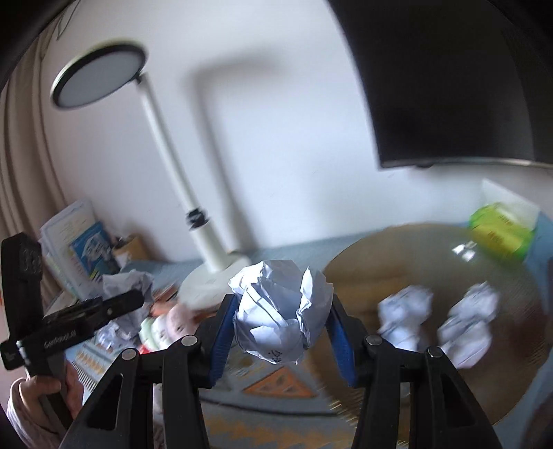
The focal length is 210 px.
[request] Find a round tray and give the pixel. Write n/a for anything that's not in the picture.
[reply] (432, 248)
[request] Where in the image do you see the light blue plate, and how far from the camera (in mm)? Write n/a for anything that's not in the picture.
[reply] n/a
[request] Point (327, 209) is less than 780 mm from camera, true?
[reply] yes
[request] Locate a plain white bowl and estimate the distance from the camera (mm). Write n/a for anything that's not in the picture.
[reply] n/a
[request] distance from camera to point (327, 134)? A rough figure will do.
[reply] 327 mm
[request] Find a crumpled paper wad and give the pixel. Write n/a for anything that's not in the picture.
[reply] (282, 310)
